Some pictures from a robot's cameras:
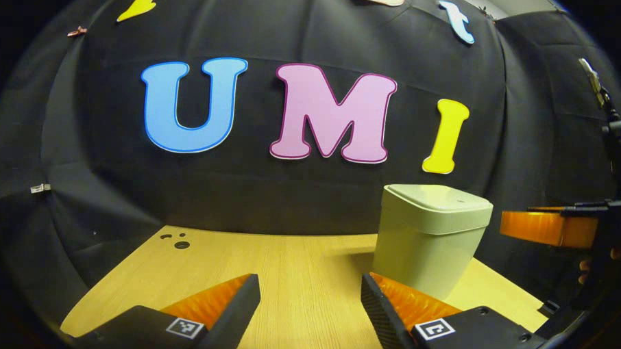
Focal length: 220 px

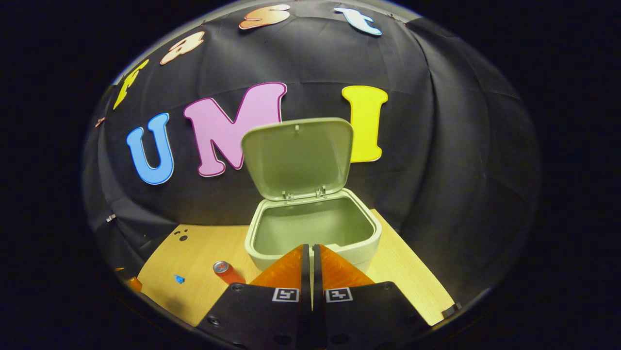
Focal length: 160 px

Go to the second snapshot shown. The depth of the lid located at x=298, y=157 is 28.3 cm.
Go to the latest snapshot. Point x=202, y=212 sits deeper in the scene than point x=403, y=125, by 10.1 cm.
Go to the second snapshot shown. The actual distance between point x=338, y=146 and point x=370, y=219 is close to 15.6 cm.
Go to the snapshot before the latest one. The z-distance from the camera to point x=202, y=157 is 53.6 cm.
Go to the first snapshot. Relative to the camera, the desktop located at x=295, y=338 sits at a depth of 28.8 cm.
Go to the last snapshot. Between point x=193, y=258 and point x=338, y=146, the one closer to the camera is point x=338, y=146.
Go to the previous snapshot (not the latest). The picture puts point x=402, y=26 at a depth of 48.4 cm.
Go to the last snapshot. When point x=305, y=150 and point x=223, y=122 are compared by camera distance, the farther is point x=223, y=122.
